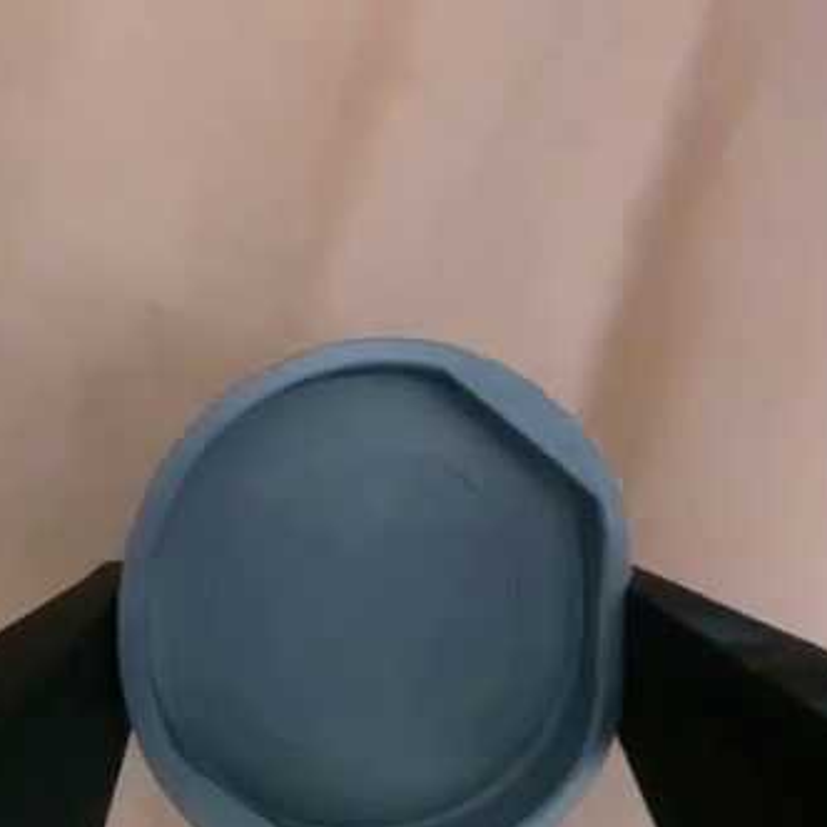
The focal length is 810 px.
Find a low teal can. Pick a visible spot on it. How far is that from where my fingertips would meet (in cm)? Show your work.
Where the fingertips would meet: at (379, 589), depth ≈ 10.9 cm
Low teal can: at (379, 574), depth ≈ 9.8 cm
Forward = object depth - fingertip depth = 9.8 - 10.9 = -1.1 cm
Right of the fingertips ≈ -0.1 cm
Down from the fingertips ≈ -0.4 cm
Distance = sqrt(forward^2 + right^2 + down^2) = sqrt((-1.1)^2 + (-0.1)^2 + (-0.4)^2) = 1.2 cm
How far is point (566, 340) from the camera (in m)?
0.13
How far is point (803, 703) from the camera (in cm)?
6.7
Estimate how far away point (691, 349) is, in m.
0.13
